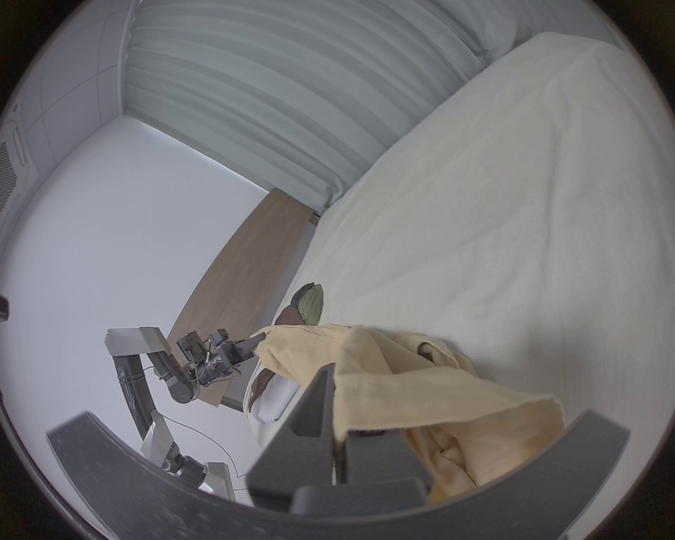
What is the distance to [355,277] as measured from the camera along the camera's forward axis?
1.584ft

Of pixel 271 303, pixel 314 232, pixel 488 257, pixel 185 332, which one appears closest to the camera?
pixel 488 257

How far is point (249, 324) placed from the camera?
0.95m

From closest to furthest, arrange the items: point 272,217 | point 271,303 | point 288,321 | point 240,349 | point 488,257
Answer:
point 488,257
point 240,349
point 288,321
point 271,303
point 272,217

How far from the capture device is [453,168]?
1.119 ft

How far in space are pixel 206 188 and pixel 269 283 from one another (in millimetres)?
914

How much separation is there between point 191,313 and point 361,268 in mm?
949

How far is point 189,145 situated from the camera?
1083mm

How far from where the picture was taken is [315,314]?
55.4cm

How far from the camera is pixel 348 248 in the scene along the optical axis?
2.066 ft

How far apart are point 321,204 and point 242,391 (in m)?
1.35

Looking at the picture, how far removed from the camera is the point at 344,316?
42.7 centimetres

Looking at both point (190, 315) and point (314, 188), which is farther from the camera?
point (314, 188)

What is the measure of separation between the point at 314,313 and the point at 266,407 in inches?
12.57

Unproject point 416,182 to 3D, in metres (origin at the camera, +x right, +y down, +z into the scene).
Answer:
(0.224, -0.249, 0.460)

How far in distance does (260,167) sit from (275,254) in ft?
2.27

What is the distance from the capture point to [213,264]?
967 millimetres

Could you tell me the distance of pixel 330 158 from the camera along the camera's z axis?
43.81 inches

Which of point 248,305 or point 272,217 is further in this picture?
point 272,217

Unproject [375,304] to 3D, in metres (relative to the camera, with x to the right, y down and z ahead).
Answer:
(0.076, 0.067, 0.353)

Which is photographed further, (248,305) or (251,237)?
(251,237)

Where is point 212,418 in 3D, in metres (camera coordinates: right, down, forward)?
(-0.649, 0.768, 0.671)

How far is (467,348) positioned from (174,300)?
4.169ft
